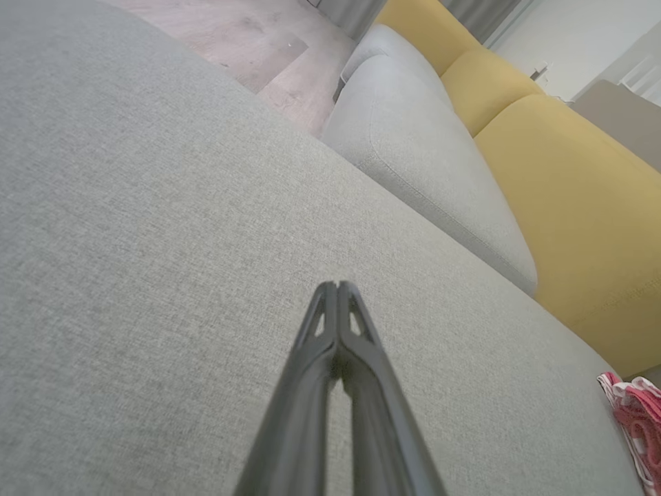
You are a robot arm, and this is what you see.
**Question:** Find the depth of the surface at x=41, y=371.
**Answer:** 12.2 cm

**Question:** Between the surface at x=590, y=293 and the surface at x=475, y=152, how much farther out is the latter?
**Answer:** 44.1 cm

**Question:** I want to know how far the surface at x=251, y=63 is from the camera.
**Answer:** 141.0 cm

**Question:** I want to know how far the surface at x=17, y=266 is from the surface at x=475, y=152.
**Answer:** 124.4 cm

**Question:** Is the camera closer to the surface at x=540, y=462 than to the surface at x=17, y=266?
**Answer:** no

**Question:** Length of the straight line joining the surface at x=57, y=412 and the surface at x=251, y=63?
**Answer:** 154.5 cm

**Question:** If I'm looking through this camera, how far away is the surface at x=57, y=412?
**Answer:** 11.8 cm

